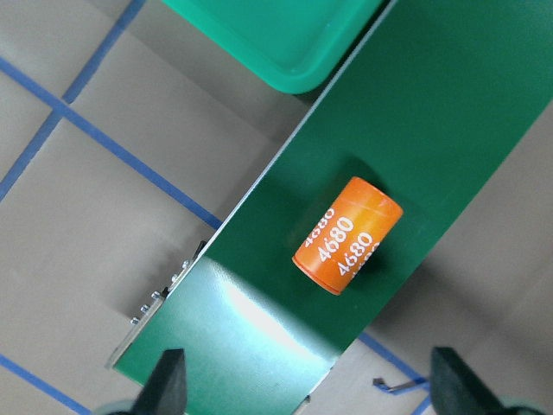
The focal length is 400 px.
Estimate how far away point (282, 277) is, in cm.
32.3
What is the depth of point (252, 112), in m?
0.373
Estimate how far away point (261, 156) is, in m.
0.380
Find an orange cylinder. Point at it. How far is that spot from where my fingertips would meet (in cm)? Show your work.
Where the fingertips would meet: at (309, 352), depth ≈ 16.0 cm
Orange cylinder: at (361, 215), depth ≈ 29.4 cm
Ahead = object depth - fingertip depth = 29.4 - 16.0 = 13.4 cm
Right of the fingertips ≈ 4.8 cm
Down from the fingertips ≈ -5.2 cm
Straight-line distance = √(ahead² + right² + down²) = √(13.4² + 4.8² + (-5.2)²) = 15.2 cm
